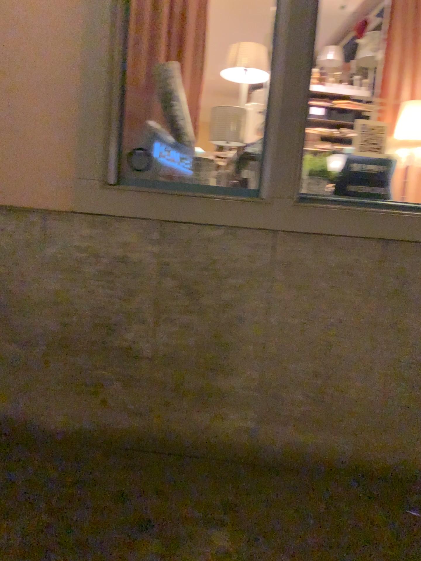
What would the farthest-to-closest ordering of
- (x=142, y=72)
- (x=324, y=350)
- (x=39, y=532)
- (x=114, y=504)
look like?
(x=142, y=72) > (x=324, y=350) > (x=114, y=504) > (x=39, y=532)

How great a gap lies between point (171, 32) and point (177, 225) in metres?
1.28

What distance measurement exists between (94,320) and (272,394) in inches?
41.5

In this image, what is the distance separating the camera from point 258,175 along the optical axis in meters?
2.72

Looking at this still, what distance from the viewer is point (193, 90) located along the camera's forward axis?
291cm

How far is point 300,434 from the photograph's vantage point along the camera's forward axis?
261cm

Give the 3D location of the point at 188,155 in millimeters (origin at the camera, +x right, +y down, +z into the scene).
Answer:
(-121, -681, 2676)

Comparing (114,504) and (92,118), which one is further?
(92,118)

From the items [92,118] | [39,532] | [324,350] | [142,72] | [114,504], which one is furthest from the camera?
[142,72]

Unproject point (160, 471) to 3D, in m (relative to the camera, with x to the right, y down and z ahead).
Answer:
(-0.25, 1.00, 2.38)

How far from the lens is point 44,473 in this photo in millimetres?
2209

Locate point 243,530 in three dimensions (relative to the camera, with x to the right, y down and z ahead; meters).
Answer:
(0.15, 1.12, 2.05)

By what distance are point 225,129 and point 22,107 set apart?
1.10 metres

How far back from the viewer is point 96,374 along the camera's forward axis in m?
2.52

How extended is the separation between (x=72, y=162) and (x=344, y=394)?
1.94m

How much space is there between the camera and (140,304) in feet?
8.21

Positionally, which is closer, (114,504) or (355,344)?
(114,504)

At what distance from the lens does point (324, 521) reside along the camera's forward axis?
2.19 m

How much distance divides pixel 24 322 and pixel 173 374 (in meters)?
0.84

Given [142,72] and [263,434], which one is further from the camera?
[142,72]

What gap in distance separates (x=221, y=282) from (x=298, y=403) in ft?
2.63

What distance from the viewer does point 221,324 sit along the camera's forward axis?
2533 millimetres

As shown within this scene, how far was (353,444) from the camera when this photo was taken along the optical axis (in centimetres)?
264
